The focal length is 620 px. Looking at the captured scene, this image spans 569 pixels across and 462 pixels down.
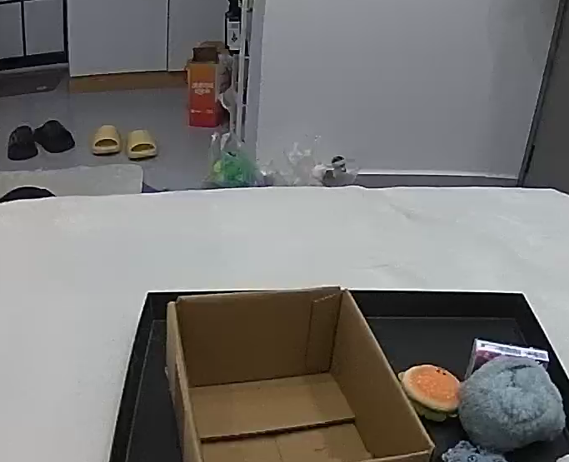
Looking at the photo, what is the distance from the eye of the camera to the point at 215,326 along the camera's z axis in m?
0.50

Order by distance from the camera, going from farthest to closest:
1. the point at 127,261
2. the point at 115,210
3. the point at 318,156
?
1. the point at 318,156
2. the point at 115,210
3. the point at 127,261

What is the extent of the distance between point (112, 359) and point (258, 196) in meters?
0.38

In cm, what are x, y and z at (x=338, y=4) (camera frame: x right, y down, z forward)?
(13.8, -65.0, 168.0)

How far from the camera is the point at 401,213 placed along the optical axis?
34.74 inches

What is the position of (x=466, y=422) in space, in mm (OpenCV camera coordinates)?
(150, 157, 479)

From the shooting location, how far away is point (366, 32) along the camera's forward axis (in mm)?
1735

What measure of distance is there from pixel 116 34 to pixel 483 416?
8.856ft

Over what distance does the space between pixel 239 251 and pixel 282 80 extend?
1.11 metres

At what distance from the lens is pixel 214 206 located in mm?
869

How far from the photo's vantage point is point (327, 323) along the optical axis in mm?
520

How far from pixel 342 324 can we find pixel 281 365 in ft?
0.21

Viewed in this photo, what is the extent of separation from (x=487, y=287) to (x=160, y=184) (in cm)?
140.8

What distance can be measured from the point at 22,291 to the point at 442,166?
1575 mm

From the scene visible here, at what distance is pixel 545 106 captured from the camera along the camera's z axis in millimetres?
1869

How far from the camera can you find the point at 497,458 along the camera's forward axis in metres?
0.46

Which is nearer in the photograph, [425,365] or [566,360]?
[425,365]

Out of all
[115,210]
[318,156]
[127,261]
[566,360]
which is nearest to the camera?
[566,360]

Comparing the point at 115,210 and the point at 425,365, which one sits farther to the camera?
the point at 115,210

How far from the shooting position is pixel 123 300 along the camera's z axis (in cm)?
67.2

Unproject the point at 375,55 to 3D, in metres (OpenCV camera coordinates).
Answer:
(0.255, -0.526, 1.774)

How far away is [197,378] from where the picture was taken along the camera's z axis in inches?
20.35
